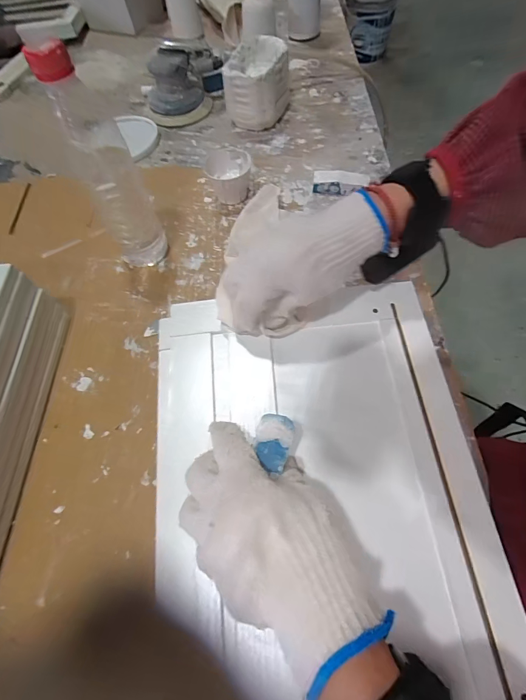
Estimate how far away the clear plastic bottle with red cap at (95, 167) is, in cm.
36.1
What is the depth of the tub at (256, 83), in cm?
56.4
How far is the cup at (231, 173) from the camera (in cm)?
48.9
